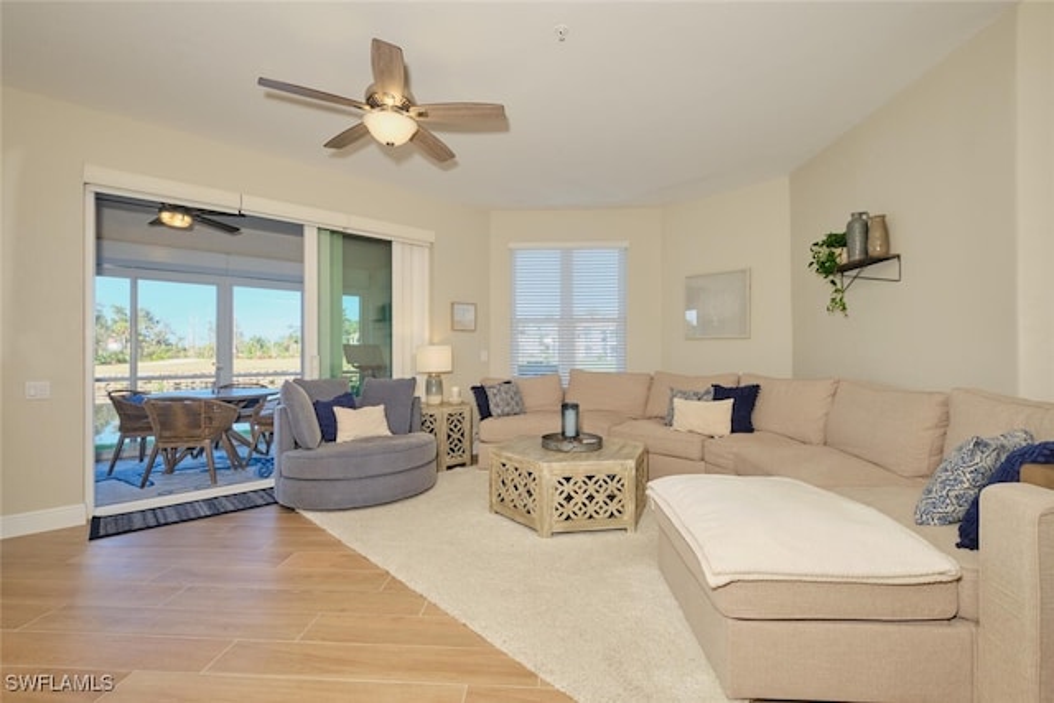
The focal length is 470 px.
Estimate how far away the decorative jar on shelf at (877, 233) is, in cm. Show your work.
Edges: (878, 214), (880, 257)
Actual span ≈ 29.4 cm
Span in pixels = √((880 − 878)² + (257 − 214)²) = 43 px
Depth = focal length × actual span / span in pixels = 470 × 29.4 / 43 = 321.3 cm
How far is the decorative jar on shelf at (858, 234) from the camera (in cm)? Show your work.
Edges: (857, 212), (856, 261)
Actual span ≈ 34.4 cm
Span in pixels = √((857 − 856)² + (261 − 212)²) = 49 px
Depth = focal length × actual span / span in pixels = 470 × 34.4 / 49 = 330.0 cm
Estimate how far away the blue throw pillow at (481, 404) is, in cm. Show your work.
Edges: (477, 384), (487, 419)
Actual span ≈ 36.3 cm
Span in pixels = √((487 − 477)² + (419 − 384)²) = 36 px
Depth = focal length × actual span / span in pixels = 470 × 36.3 / 36 = 473.9 cm
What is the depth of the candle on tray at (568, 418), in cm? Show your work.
Edges: (570, 401), (569, 439)
Actual span ≈ 26.5 cm
Span in pixels = √((570 − 569)² + (439 − 401)²) = 38 px
Depth = focal length × actual span / span in pixels = 470 × 26.5 / 38 = 327.8 cm
